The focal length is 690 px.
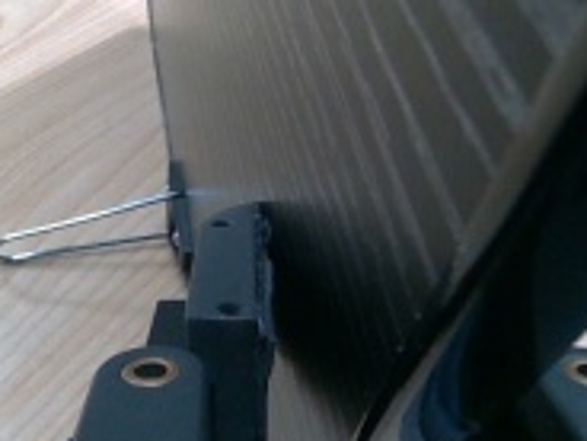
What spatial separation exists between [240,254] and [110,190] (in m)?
0.209

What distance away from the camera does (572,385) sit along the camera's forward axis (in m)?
0.075

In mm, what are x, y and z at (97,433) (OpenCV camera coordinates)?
(-19, 20, 65)

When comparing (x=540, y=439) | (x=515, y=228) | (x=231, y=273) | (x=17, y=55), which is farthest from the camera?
(x=17, y=55)

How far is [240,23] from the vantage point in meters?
0.154

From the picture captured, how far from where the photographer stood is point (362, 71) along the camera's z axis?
75 mm

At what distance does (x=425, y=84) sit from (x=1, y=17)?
0.322 meters

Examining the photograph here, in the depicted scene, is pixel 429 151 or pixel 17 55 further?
pixel 17 55

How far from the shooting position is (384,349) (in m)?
0.072

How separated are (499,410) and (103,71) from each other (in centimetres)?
30.6

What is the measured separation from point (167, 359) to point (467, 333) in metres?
0.034

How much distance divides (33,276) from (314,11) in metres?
0.198

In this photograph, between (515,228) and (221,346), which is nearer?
(515,228)

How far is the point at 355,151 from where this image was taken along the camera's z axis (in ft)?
0.256

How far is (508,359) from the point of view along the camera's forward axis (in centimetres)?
6.3

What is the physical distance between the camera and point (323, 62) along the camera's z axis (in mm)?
87

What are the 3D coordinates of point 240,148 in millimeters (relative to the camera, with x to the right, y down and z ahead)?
(-13, -17, 165)

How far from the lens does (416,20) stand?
63 mm

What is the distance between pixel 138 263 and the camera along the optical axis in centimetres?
27.8

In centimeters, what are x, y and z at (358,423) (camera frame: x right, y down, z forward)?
(0.7, 2.3, 7.9)

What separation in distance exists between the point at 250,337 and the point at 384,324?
2.0cm

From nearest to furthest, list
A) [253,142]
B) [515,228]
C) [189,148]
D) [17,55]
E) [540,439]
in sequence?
1. [515,228]
2. [540,439]
3. [253,142]
4. [189,148]
5. [17,55]
